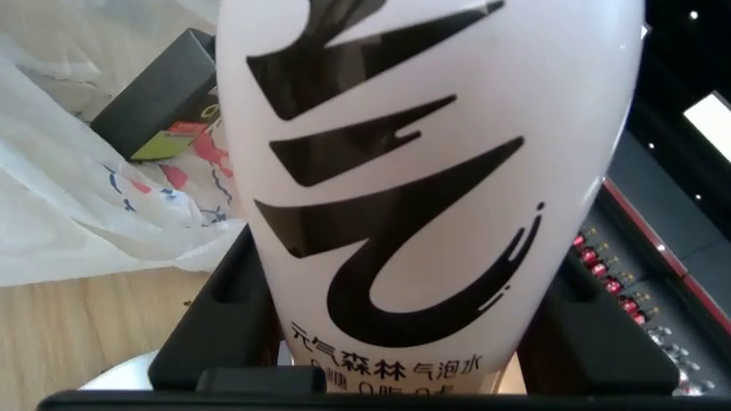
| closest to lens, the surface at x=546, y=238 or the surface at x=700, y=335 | the surface at x=546, y=238 |
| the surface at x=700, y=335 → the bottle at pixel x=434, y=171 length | 216.6 centimetres |
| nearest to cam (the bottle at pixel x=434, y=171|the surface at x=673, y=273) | the bottle at pixel x=434, y=171 |
